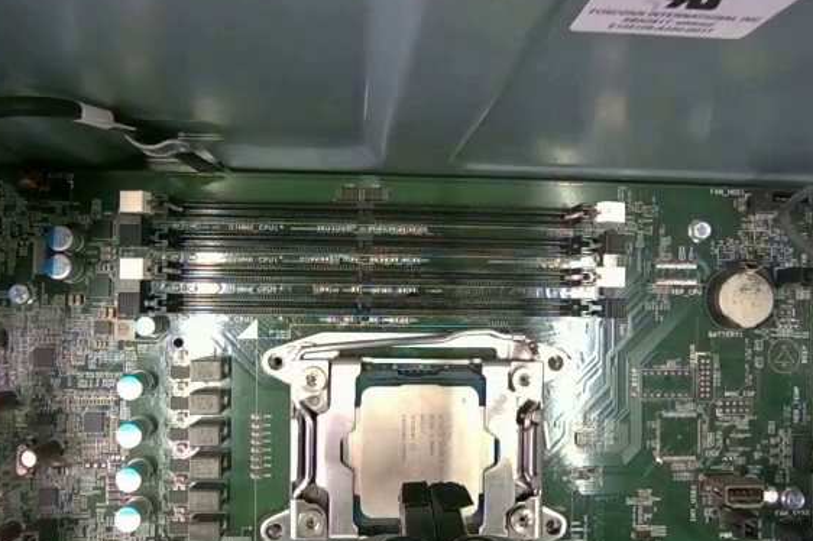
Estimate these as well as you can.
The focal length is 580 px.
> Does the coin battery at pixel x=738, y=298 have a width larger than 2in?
no
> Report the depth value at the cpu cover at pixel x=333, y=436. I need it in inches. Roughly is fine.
about 7in
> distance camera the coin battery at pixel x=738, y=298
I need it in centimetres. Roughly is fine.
about 20cm
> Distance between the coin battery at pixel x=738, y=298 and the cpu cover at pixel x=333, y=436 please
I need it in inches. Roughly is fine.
about 6in
